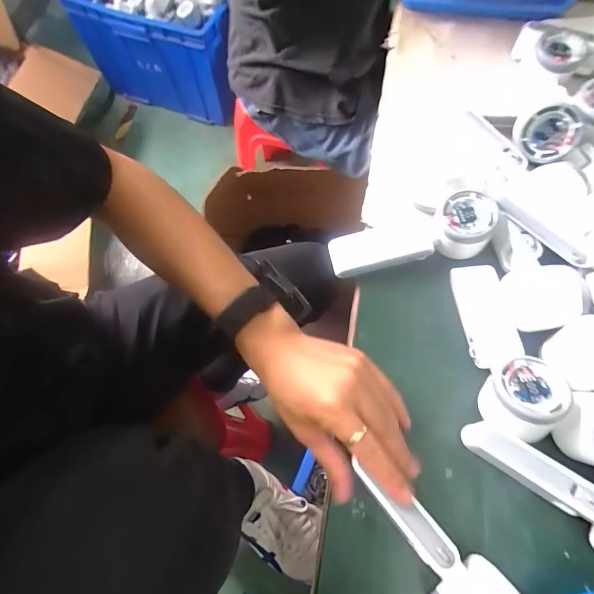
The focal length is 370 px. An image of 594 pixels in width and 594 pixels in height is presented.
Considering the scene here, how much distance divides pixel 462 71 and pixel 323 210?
481 millimetres

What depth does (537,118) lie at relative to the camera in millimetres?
379

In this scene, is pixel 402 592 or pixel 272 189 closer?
pixel 402 592

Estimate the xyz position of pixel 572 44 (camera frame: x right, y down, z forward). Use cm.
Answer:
(33.4, -30.6, 45.1)

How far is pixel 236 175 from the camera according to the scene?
2.876 ft

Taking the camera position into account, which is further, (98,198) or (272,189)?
(272,189)

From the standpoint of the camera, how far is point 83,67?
1.460m

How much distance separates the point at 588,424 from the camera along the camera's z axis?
11.81 inches

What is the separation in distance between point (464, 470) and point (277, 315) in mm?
220

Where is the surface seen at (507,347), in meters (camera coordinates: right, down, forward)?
(0.201, 0.048, 0.355)

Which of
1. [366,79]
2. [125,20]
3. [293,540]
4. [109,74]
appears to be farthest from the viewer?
[109,74]

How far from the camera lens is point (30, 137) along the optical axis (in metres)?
0.291

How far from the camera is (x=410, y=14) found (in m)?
0.588

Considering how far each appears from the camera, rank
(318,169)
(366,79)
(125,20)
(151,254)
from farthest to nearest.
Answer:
(125,20), (318,169), (366,79), (151,254)

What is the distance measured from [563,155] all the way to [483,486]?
33.7cm

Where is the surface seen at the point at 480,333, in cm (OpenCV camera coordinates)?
(17.9, 3.5, 36.4)

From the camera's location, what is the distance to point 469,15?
54.8 cm

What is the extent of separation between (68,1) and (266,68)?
128.8cm

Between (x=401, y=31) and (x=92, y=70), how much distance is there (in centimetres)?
147.2

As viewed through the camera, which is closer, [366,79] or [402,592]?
[402,592]

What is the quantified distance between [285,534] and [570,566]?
366 millimetres

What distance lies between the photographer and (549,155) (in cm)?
39.0

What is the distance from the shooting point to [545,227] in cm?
35.0
